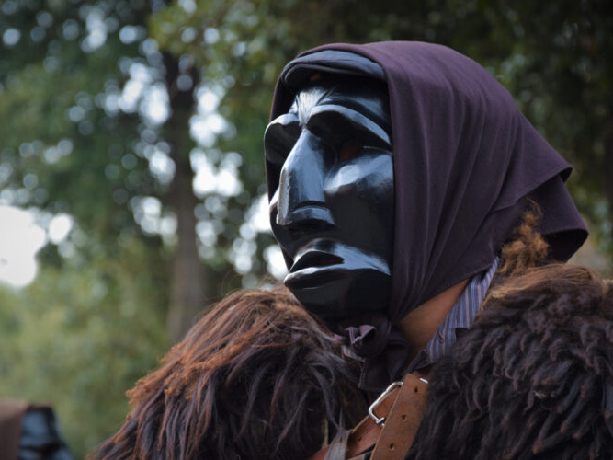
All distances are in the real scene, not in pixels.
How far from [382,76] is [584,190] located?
5.15 m

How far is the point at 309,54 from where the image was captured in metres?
1.95

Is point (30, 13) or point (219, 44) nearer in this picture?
point (219, 44)

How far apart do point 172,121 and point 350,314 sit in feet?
28.9

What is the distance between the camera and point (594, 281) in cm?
176

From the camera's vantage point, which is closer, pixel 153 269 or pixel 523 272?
pixel 523 272

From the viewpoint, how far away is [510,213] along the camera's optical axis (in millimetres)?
1900

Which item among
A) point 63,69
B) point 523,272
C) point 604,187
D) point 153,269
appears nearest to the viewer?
point 523,272

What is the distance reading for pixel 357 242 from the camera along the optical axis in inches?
68.8

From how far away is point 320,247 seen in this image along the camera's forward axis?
175cm

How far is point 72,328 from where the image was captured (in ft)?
43.5

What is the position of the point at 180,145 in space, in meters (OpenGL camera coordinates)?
(-1.50, 1.00, -10.07)

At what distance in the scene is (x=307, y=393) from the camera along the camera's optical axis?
2000 mm

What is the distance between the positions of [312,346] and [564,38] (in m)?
3.62

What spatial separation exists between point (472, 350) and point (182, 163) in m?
8.83

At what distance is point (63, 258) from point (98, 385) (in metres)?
2.53

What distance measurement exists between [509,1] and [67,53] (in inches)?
244

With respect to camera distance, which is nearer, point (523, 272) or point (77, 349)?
point (523, 272)

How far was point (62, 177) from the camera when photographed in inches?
371

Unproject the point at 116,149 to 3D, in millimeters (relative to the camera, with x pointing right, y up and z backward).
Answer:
(-2201, 930, -9762)

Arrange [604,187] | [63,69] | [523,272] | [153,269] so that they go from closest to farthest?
[523,272], [604,187], [63,69], [153,269]

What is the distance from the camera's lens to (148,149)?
10.3 metres

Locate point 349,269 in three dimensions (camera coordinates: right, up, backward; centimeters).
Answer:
(9, -8, -171)
